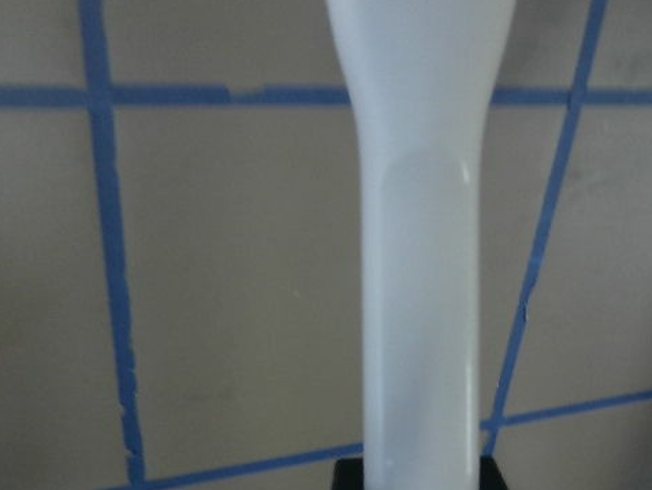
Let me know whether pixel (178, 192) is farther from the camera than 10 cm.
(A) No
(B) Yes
(B) Yes
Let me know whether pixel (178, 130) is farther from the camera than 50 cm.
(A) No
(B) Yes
(A) No
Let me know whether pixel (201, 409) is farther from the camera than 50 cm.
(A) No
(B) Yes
(A) No
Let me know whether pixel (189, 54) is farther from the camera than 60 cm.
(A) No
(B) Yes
(A) No
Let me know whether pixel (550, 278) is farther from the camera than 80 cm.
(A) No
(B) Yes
(A) No
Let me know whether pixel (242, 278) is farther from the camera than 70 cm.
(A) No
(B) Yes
(A) No
